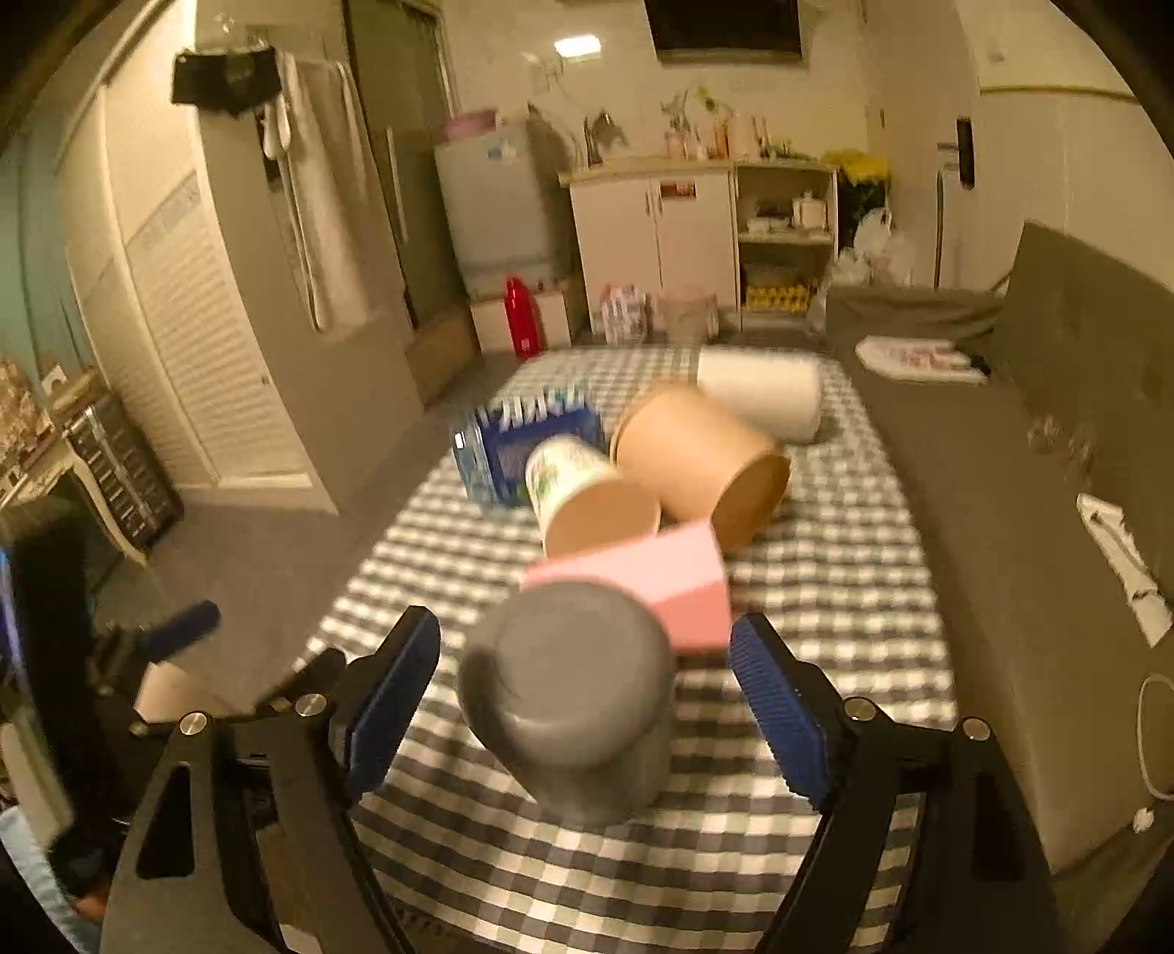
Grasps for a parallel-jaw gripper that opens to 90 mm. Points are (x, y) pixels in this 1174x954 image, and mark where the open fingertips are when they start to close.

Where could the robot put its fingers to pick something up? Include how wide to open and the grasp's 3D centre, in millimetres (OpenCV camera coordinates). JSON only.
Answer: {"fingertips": [[452, 746], [696, 653]], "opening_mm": 90, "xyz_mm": [-3, 70, 139]}

